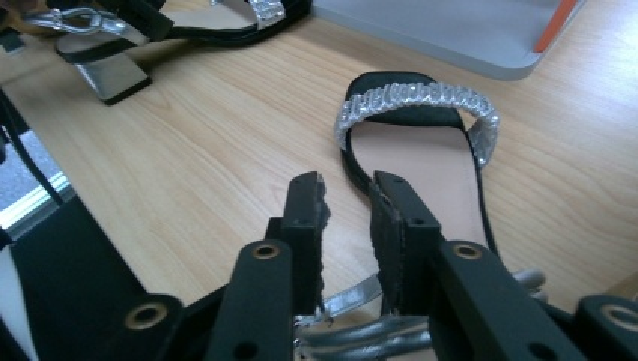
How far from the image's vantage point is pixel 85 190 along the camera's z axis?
250 millimetres

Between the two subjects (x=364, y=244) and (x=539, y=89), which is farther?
(x=539, y=89)

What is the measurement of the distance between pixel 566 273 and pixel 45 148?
0.396 meters

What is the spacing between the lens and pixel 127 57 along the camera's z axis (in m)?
0.295

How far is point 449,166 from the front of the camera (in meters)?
0.200

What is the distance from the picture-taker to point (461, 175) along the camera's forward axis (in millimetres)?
196

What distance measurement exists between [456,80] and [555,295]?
0.176 metres

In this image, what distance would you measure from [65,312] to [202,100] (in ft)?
0.685

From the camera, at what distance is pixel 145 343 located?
5.0 cm

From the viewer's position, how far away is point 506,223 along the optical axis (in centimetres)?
19.4

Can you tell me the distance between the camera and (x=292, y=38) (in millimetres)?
335

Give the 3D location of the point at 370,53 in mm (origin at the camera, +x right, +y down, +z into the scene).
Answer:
(49, -118, 304)

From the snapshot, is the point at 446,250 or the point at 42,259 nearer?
the point at 446,250

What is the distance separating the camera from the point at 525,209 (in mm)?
197

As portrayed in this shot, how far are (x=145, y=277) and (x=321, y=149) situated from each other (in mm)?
144

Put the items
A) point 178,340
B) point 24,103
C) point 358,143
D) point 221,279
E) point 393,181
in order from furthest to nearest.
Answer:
point 24,103
point 358,143
point 221,279
point 393,181
point 178,340

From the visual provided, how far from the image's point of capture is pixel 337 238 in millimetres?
201

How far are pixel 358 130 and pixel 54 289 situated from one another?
287 mm

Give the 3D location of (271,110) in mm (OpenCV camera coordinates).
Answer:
(-39, -58, 276)

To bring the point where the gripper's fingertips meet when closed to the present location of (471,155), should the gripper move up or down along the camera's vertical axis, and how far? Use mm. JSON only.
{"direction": "up", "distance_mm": 22}

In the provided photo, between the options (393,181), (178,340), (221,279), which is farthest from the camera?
(221,279)

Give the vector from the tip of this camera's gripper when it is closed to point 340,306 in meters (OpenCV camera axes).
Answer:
(0.003, 0.058, 0.053)

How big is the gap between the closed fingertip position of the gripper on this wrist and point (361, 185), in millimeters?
102

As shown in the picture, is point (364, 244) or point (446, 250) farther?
point (364, 244)

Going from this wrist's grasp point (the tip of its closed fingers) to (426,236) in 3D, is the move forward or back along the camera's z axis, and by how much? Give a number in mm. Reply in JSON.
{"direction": "back", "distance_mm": 38}

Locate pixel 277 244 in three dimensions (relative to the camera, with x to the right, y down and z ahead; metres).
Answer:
(-0.009, 0.014, 0.073)

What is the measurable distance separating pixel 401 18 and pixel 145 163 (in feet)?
0.876
